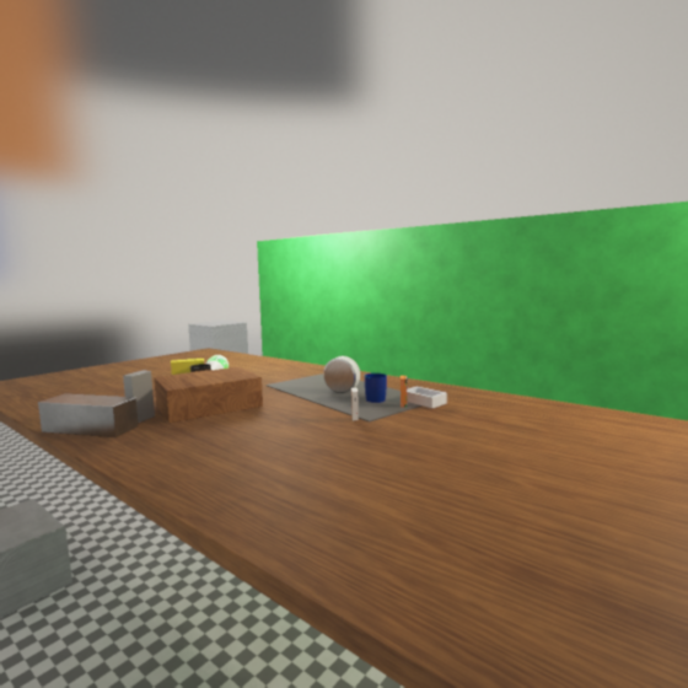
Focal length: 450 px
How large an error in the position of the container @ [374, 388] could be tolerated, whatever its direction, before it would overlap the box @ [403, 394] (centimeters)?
3.6 centimeters.
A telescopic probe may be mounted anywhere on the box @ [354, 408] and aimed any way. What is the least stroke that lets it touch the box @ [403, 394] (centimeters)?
10.8 centimeters.
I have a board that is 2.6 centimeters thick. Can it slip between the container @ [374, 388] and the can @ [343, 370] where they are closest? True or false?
True.
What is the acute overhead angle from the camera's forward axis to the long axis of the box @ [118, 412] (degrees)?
77 degrees.
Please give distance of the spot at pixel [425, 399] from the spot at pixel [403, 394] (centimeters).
4.9 centimeters.
